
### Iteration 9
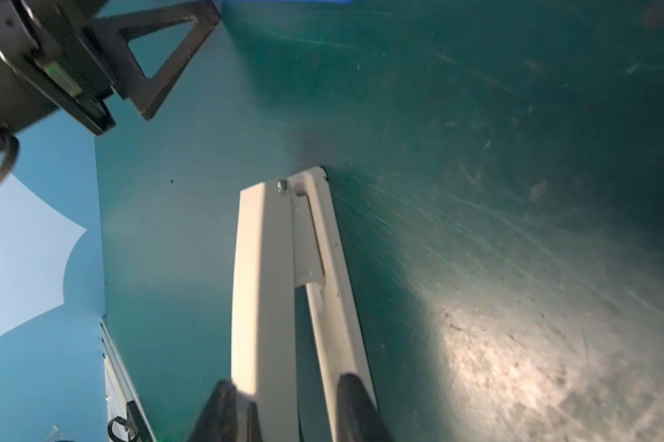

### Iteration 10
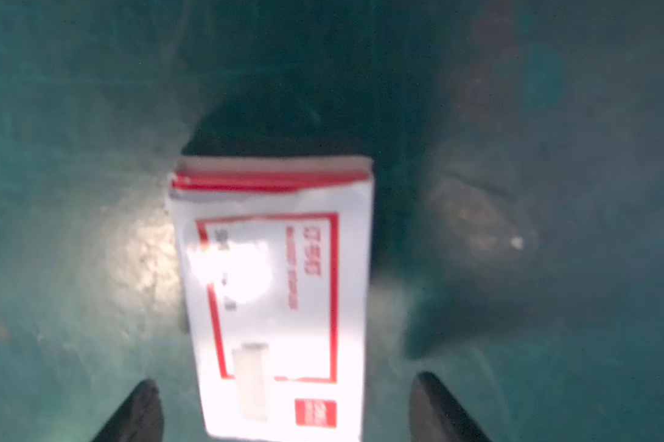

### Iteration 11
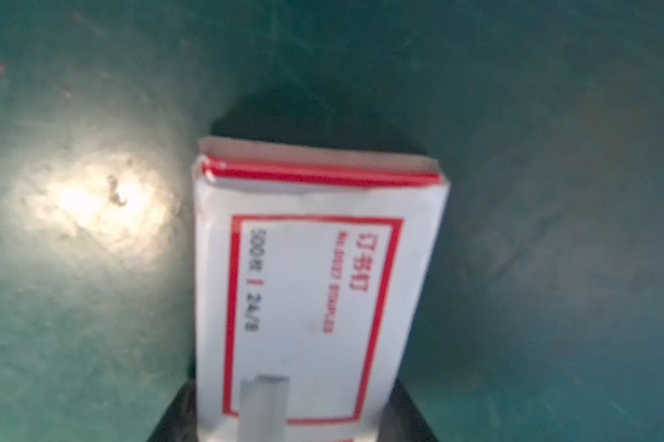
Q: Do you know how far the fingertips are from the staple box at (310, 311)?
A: About 36mm from the staple box at (310, 311).

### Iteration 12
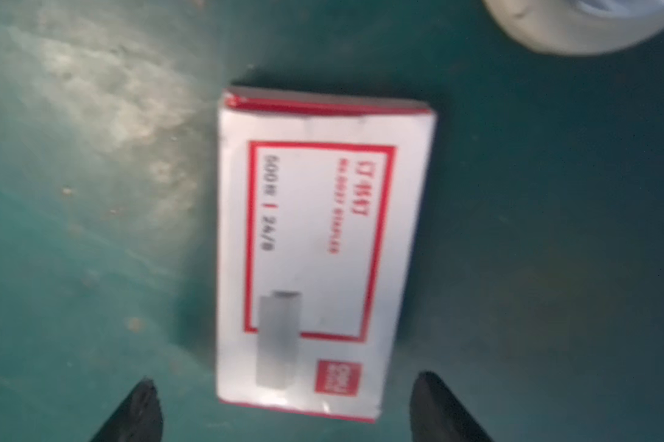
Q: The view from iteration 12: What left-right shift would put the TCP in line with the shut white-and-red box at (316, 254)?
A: 9mm right, approximately.

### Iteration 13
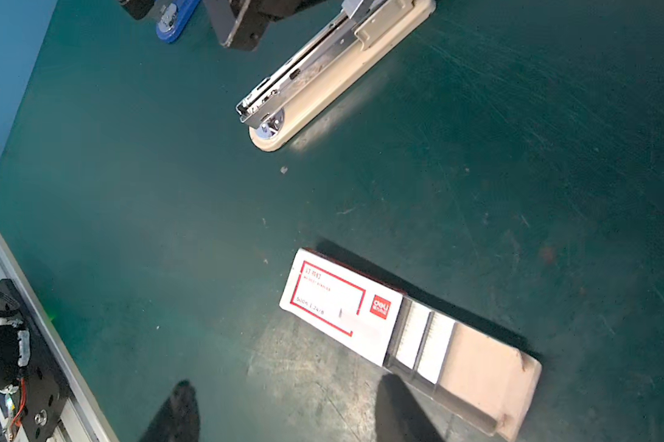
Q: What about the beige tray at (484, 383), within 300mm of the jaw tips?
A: Yes.
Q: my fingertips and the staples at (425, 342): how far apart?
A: 152mm away.

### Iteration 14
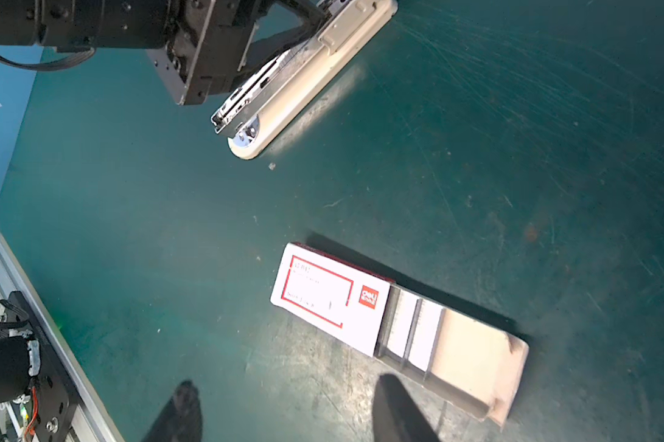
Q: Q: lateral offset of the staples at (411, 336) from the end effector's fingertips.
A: Roughly 73mm right.
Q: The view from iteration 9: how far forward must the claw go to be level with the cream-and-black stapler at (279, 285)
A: Roughly 71mm ahead of the tips.
